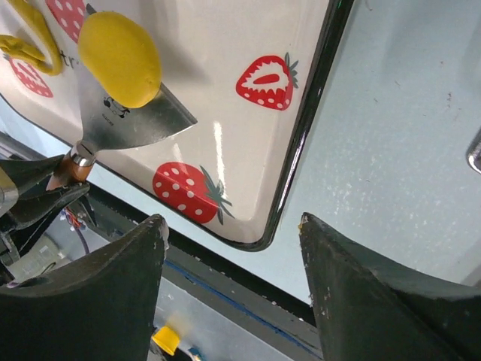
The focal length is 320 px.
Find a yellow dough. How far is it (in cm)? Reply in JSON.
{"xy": [117, 49], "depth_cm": 15.9}
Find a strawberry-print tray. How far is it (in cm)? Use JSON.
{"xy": [246, 52], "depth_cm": 16.9}
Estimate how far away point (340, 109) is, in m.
0.16
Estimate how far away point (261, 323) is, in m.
0.40
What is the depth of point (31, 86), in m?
0.34
